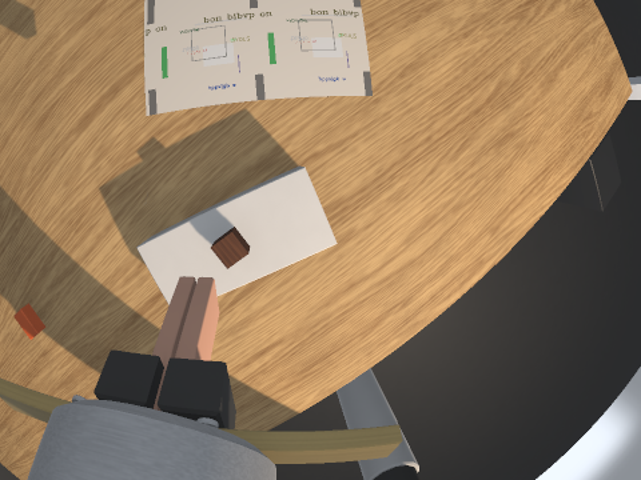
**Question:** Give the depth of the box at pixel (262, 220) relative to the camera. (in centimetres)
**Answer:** 24.2 cm.

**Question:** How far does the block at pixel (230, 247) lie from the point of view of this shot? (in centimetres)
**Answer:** 22.3 cm.

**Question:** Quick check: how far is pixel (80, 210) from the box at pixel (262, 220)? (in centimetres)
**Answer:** 19.1 cm.

